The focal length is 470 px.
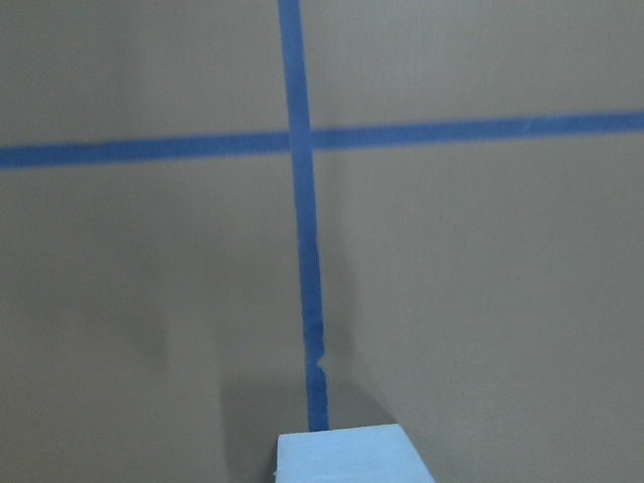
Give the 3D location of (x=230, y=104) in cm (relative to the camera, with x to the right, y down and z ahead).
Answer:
(-4.2, -6.4, 21.4)

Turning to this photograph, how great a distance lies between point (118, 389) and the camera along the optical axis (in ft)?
0.707

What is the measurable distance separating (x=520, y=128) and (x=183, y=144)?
0.522 ft

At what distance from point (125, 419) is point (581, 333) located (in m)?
0.222

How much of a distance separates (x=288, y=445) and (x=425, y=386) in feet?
0.230

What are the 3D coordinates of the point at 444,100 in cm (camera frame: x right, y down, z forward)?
(5.8, -6.8, 22.1)

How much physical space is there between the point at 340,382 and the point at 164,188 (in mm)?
122

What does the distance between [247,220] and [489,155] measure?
0.119 metres

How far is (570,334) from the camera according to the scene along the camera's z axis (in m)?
0.229

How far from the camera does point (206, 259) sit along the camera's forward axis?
216 mm

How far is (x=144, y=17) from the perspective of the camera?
21.0cm

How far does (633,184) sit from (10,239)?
29.5 cm

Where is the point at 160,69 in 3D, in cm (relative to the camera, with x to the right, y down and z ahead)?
(-7.3, -7.9, 21.2)

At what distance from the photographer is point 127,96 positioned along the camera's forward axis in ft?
0.693

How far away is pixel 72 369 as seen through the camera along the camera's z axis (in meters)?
0.214

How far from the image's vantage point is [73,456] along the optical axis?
8.47 inches

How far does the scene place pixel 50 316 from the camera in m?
0.212

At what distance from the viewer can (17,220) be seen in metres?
0.210
